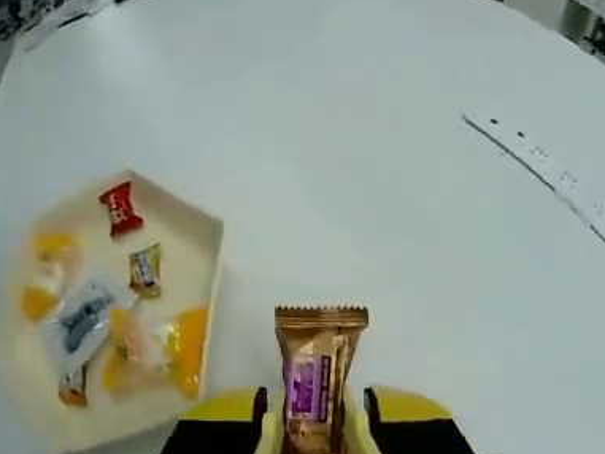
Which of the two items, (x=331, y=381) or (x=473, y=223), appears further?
(x=473, y=223)

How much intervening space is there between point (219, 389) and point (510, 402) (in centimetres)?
18.9

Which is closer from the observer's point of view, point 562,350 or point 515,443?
point 515,443

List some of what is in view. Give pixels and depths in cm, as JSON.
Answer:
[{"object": "tray", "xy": [207, 250], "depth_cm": 22.6}, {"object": "brown-gold snack packet", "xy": [321, 377], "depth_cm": 12.3}, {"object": "round white table", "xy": [453, 91], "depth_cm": 35.2}]

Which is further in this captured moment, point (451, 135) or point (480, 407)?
point (451, 135)

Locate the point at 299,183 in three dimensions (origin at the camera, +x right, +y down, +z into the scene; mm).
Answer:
(-3, -36, 276)

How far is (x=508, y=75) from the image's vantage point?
38.4 centimetres

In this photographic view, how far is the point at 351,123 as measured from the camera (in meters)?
0.318

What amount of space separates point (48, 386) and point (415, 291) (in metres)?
0.283

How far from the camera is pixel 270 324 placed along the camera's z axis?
0.689 feet

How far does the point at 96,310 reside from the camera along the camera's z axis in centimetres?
19.9

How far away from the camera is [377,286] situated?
0.221 meters

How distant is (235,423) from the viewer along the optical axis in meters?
0.078

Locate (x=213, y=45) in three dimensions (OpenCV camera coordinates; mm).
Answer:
(-138, -277, 446)

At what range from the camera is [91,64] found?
1.572 feet

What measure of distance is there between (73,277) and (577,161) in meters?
0.517

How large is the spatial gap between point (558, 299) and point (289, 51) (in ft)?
1.393

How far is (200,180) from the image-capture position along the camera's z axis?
28.4 centimetres
